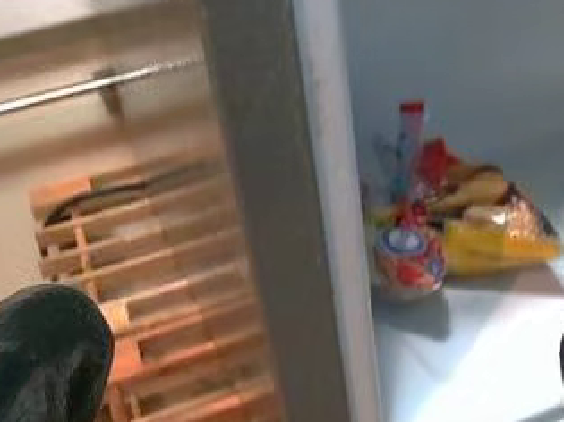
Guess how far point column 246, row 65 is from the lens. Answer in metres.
0.172
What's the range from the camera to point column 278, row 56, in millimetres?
172
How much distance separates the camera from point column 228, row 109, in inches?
6.9
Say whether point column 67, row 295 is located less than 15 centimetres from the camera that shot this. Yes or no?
yes
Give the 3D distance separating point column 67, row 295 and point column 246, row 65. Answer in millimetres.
92
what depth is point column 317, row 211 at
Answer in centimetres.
19.3
